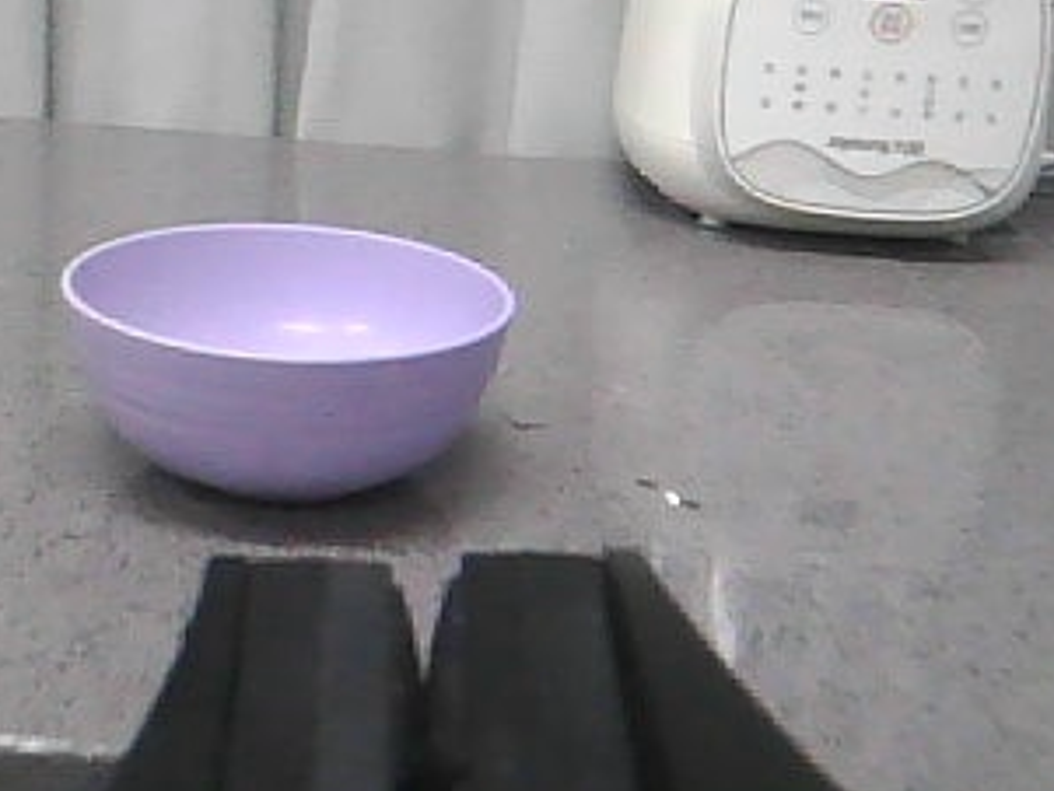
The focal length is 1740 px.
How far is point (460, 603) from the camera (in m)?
0.109
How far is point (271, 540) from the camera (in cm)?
47.4
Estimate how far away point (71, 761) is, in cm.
37.4
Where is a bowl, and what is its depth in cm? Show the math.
Location: (295, 379)
Endpoints: (82, 362), (495, 362)
Size in pixels = 495 - 82 = 413 px
Actual size ≈ 11.5 cm
Depth = focal length · actual size / size in pixels = 1740 · 11.5 / 413 = 48.5 cm
